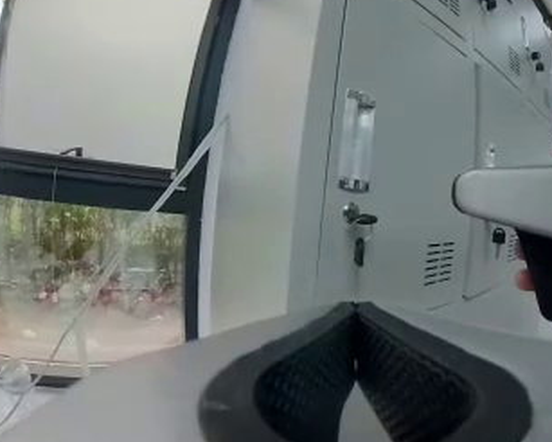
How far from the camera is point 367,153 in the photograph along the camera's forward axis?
0.27m

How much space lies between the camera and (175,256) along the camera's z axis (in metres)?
1.00

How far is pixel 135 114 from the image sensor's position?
0.89 meters

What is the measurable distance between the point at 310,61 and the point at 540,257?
0.812 ft

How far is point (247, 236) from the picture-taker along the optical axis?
1.256ft

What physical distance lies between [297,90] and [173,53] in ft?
2.82

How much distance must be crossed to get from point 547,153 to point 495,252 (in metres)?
0.46

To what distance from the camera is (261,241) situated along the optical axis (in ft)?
1.08

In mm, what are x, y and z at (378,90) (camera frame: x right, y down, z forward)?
(110, -146, 264)

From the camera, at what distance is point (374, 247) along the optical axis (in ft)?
0.95

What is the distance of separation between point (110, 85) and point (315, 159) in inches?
37.31

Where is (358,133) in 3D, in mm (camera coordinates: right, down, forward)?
(84, -90, 262)

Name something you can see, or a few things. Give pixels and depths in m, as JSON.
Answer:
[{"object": "handle", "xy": [356, 141], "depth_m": 0.262}]

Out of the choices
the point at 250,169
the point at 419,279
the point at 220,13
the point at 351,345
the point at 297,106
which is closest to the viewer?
the point at 351,345

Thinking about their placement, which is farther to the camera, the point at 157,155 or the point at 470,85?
the point at 157,155

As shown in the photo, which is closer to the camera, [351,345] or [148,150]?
[351,345]

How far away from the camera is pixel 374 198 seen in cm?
28.2

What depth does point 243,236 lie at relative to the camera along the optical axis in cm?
40.2
